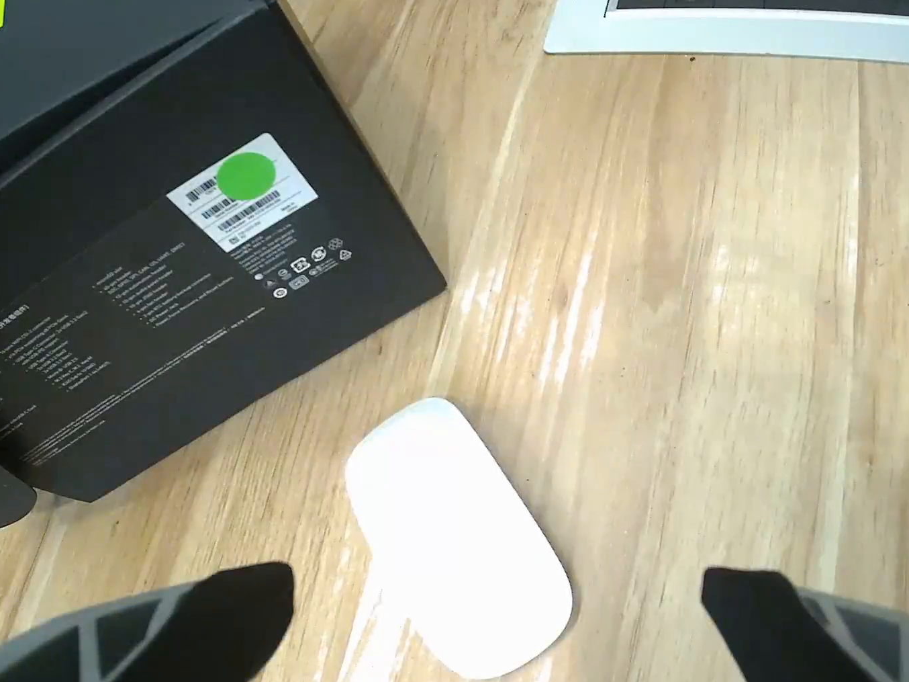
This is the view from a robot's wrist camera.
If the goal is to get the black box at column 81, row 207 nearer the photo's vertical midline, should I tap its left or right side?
Left
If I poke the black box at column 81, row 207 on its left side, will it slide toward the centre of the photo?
Yes
